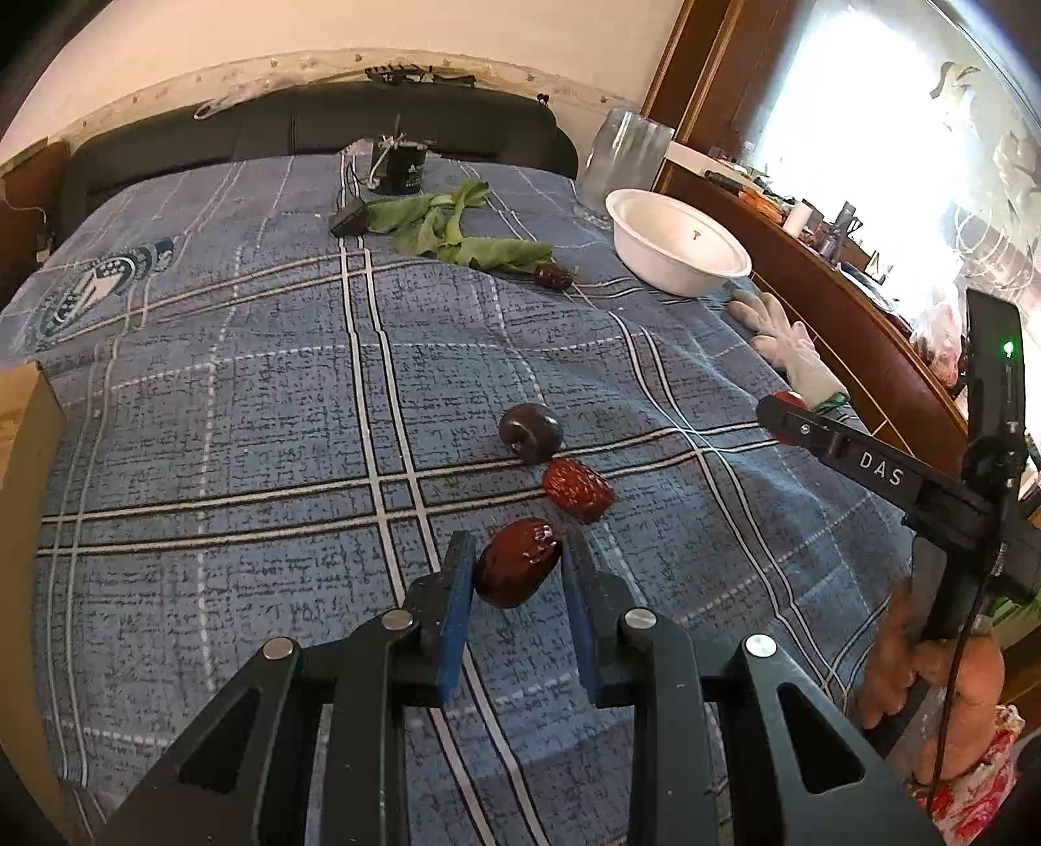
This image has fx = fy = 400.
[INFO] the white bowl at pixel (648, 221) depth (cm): 34.8
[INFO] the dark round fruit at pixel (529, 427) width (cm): 2.5
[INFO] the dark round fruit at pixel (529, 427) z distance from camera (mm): 157
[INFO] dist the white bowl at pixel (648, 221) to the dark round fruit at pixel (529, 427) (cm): 31.5
